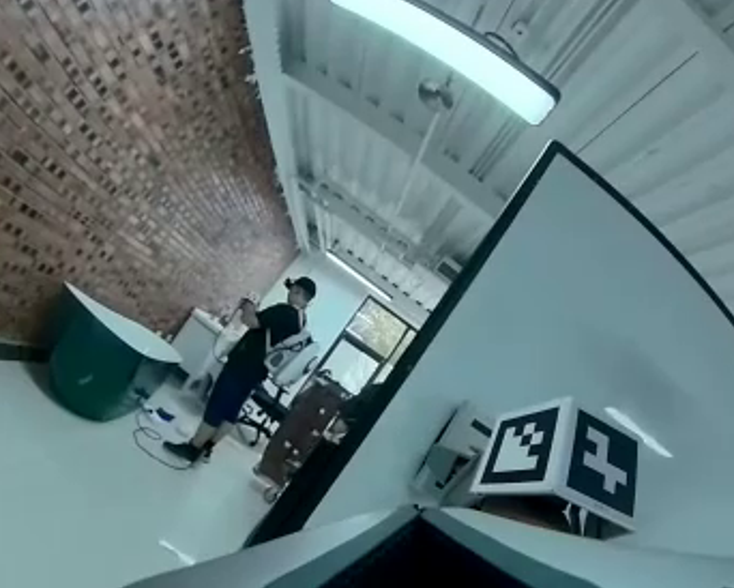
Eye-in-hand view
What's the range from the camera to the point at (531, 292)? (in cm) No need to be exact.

41 cm

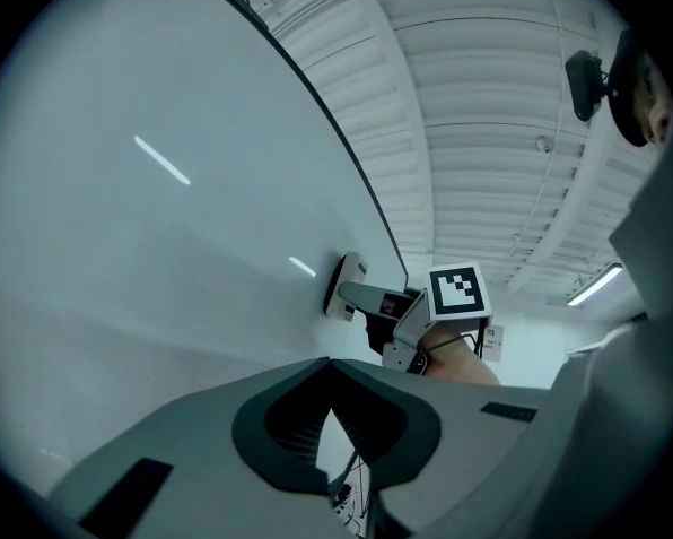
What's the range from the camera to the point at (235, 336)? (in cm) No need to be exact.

16 cm

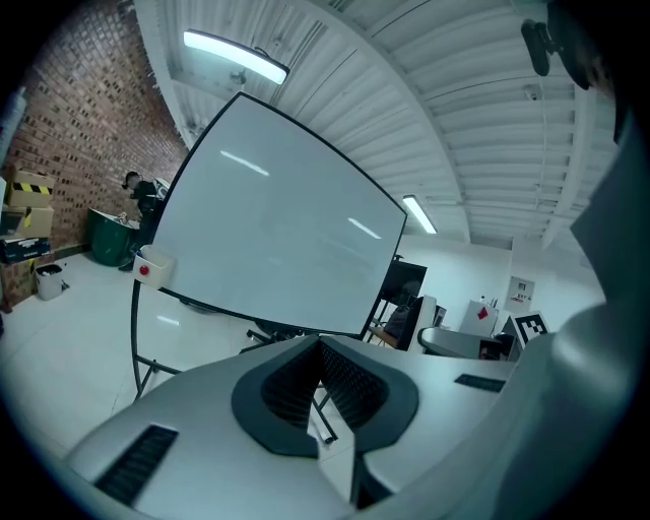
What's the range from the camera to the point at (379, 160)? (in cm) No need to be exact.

208 cm

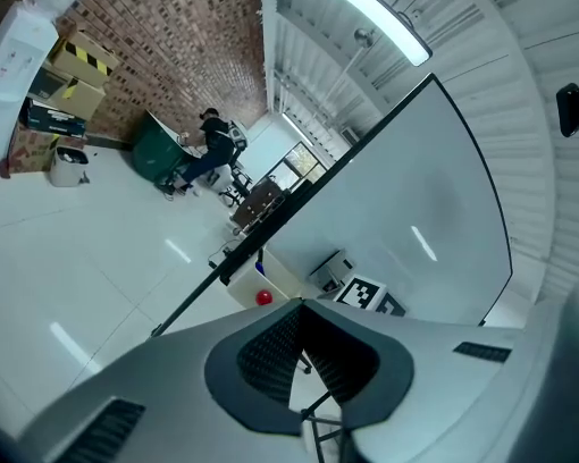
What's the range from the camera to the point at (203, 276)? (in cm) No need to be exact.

161 cm

